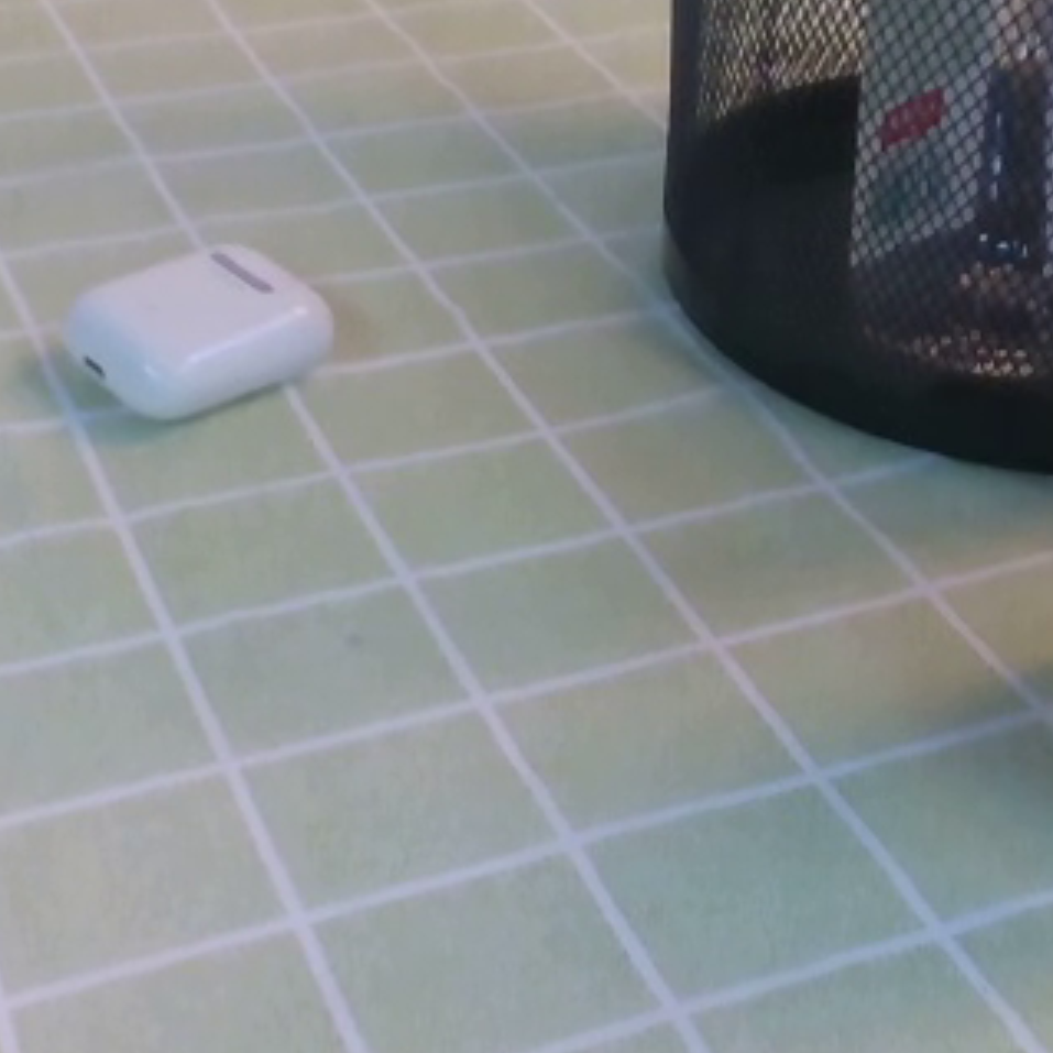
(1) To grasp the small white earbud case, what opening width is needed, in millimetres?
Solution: 52
